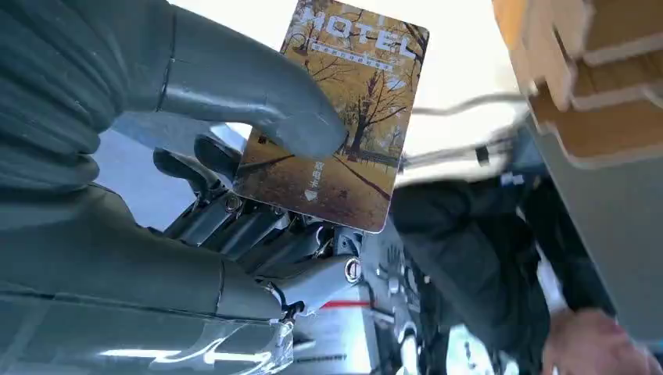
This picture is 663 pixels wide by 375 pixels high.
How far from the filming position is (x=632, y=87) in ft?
0.498

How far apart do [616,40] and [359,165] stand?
12.2 centimetres

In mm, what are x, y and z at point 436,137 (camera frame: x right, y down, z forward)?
(136, -69, 438)

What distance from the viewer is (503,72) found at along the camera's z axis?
1.069ft

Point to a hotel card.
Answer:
(338,108)

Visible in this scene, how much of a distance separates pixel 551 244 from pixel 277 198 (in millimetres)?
664

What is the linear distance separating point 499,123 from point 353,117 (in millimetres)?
371

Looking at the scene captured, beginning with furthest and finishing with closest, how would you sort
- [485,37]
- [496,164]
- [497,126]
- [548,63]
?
[496,164], [497,126], [485,37], [548,63]

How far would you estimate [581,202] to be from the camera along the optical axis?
0.333 meters

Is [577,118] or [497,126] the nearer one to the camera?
[577,118]

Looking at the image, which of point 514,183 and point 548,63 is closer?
point 548,63

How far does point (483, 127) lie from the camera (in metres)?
0.431

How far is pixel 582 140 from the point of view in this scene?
0.183m

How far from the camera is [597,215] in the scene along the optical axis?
0.322m

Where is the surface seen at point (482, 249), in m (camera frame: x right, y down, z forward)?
(0.255, 0.101, 0.572)

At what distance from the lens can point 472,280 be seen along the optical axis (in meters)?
0.571

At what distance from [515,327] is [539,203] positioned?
238 millimetres

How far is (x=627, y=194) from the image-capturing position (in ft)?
1.059
